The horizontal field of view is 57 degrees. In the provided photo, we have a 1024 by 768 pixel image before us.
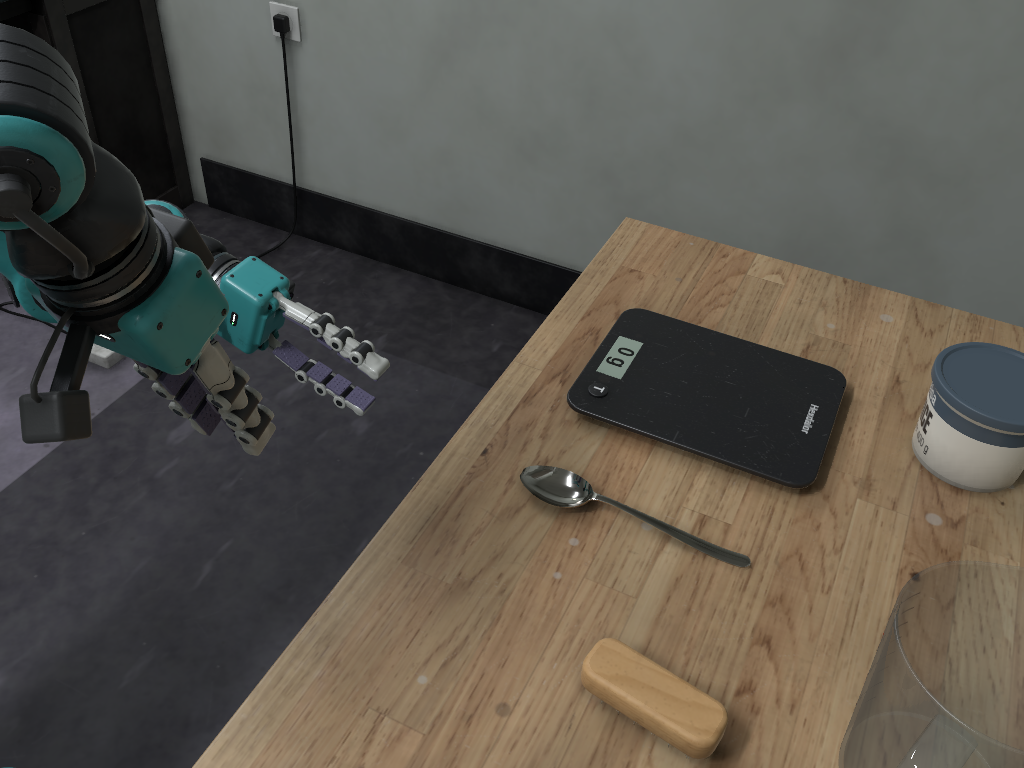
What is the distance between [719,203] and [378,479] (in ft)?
3.166

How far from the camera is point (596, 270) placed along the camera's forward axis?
1.006 meters

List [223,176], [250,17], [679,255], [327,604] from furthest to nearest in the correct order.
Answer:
1. [223,176]
2. [250,17]
3. [679,255]
4. [327,604]

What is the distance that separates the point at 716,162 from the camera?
203.1 centimetres

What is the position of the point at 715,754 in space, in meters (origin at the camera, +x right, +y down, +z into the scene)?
(0.128, 0.234, 0.591)

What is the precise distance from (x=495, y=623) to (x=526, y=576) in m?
0.047

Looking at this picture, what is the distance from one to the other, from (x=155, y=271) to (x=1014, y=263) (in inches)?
72.90

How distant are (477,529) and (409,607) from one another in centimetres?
8.7

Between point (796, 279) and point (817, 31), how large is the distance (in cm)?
99.6

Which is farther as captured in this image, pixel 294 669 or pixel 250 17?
pixel 250 17

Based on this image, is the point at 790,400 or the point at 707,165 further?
the point at 707,165

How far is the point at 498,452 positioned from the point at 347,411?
1419 mm

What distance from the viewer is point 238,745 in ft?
1.906

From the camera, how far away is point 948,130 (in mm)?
1786

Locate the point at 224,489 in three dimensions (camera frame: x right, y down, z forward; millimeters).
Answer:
(-601, 221, 1958)

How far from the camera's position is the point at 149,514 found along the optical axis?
189.7 centimetres

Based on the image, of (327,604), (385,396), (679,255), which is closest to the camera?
(327,604)

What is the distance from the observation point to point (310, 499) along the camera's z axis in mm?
1948

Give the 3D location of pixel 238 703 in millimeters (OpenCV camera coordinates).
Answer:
(-464, 543, 1590)

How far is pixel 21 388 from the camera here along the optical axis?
2166 millimetres

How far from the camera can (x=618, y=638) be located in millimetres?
653

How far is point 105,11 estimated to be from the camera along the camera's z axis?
2.327m

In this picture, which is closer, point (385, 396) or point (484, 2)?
point (484, 2)
